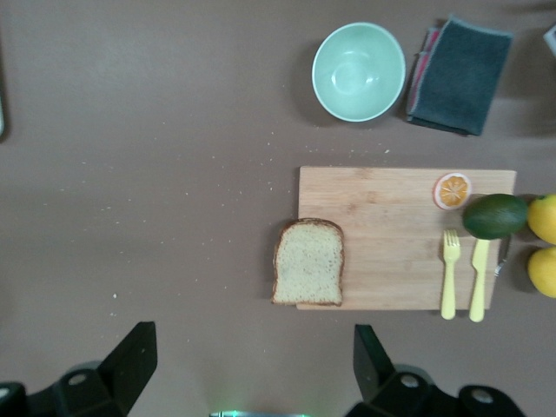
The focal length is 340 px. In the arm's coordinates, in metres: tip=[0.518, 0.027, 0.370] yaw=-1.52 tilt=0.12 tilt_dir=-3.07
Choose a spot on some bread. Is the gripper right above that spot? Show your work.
Bread: pixel (309, 247)
Where the gripper would land: (270, 193)
Gap right in the image: about 0.060 m
Gap up in the image: about -0.079 m
Image right, in the arm's axes = (cos(yaw), sin(yaw)) = (cos(-1.52), sin(-1.52)) = (0.051, -0.999)
Image up, in the arm's axes = (-sin(yaw), cos(yaw)) = (0.999, 0.051)
Move = gap right * image right + gap up * image up = 0.060 * (0.051, -0.999) + (-0.079) * (0.999, 0.051) = (-0.076, -0.064) m
Target = tip + move = (0.518, 0.027) + (-0.076, -0.064) = (0.442, -0.037) m
Length of the move = sqrt((-0.076)^2 + (-0.064)^2) = 0.099 m
Lined up (within 0.02 m)? 0.099 >= 0.02, so no
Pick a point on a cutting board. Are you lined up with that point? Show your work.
Cutting board: pixel (387, 213)
Where the gripper would land: (270, 193)
Gap right in the image: about 0.181 m
Gap up in the image: about -0.031 m
Image right, in the arm's axes = (cos(yaw), sin(yaw)) = (cos(-1.52), sin(-1.52)) = (0.051, -0.999)
Image up, in the arm's axes = (-sin(yaw), cos(yaw)) = (0.999, 0.051)
Move = gap right * image right + gap up * image up = 0.181 * (0.051, -0.999) + (-0.031) * (0.999, 0.051) = (-0.022, -0.182) m
Target = tip + move = (0.518, 0.027) + (-0.022, -0.182) = (0.496, -0.155) m
Length of the move = sqrt((-0.022)^2 + (-0.182)^2) = 0.183 m
Lined up (within 0.02 m)? 0.183 >= 0.02, so no
